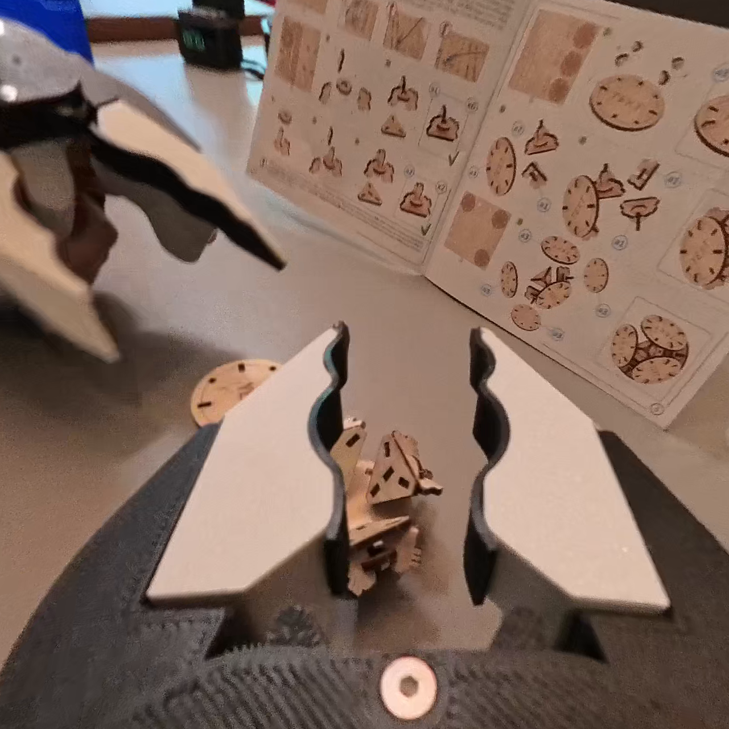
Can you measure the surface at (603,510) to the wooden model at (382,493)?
11.8 cm

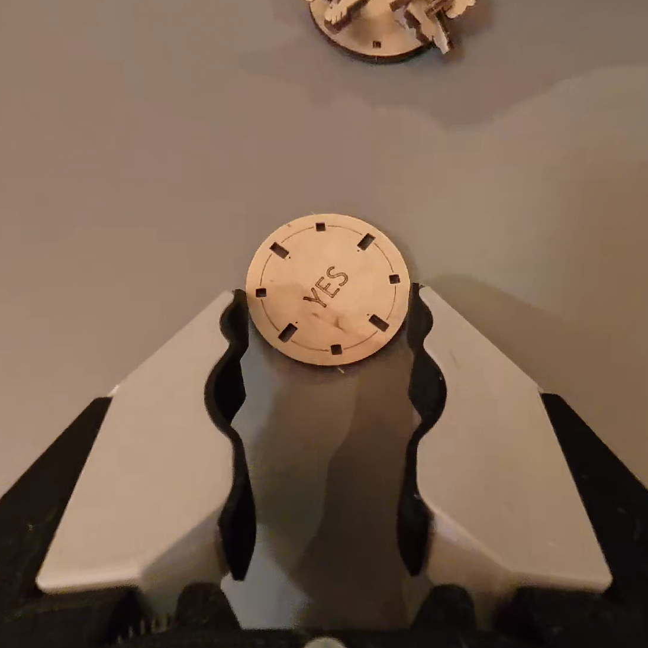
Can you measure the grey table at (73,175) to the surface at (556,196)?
17.4 cm

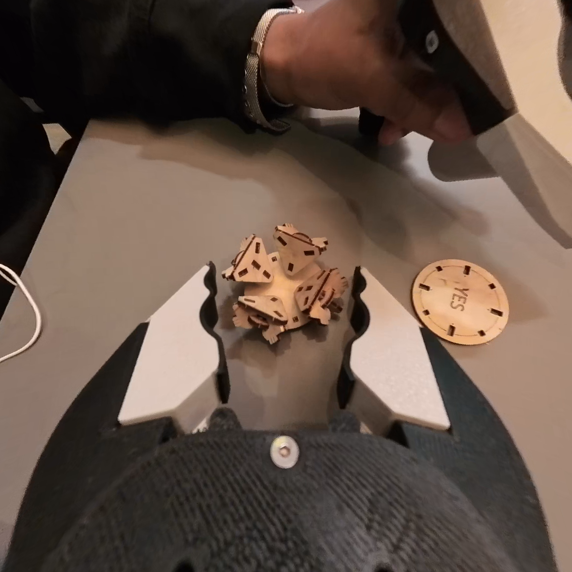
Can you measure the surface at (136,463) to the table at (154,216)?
18.1 cm

